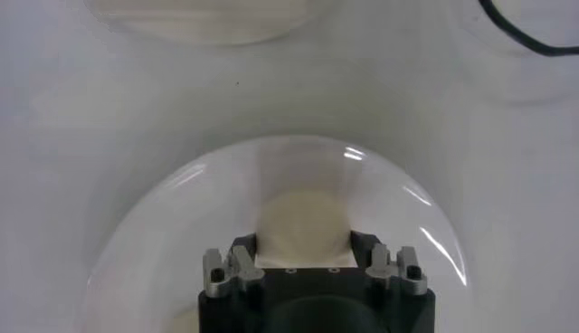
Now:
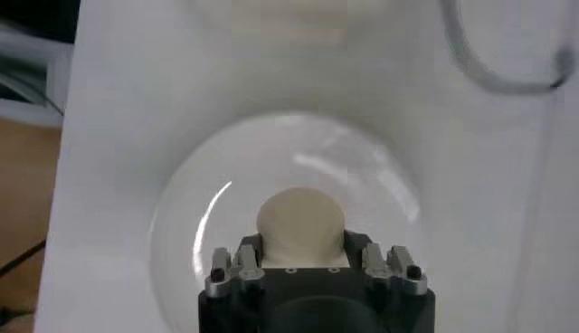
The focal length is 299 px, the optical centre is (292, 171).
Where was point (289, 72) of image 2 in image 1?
[249, 81]
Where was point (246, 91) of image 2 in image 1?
[193, 117]
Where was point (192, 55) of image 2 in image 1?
[108, 80]
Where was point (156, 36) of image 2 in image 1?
[51, 61]
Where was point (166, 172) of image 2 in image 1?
[100, 248]
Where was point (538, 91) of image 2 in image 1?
out of view
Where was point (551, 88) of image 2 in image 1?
out of view
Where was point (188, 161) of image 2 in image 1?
[120, 233]
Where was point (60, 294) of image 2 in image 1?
out of view
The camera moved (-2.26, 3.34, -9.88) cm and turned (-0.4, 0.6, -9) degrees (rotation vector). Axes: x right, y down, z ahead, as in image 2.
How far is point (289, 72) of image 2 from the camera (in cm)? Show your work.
Same point in image 1: (249, 81)
Lens distortion: small
With the camera's turn undone = (249, 81) rotated by (0.4, -0.6, 9) degrees = (261, 73)
Parallax in x = 261 − 289 = -28 px
Pixels from centre = 261 − 292 = -31 px
Depth = (focal length × move right − pixels from centre × move ahead) ÷ parallax = (299 × (-2.26) − (-31) × (-9.88)) ÷ (-28) = (-675.74 − 306.28) ÷ (-28) = -982.02 ÷ (-28) = 35.1 cm
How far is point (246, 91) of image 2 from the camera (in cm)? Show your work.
Same point in image 1: (193, 117)
Lens distortion: small
With the camera's turn undone = (193, 117) rotated by (0.4, -0.6, 9) degrees = (199, 100)
Parallax in x = 199 − 246 = -47 px
Pixels from centre = 199 − 292 = -93 px
Depth = (focal length × move right − pixels from centre × move ahead) ÷ parallax = (299 × (-2.26) − (-93) × (-9.88)) ÷ (-47) = (-675.74 − 918.84) ÷ (-47) = -1594.58 ÷ (-47) = 33.9 cm
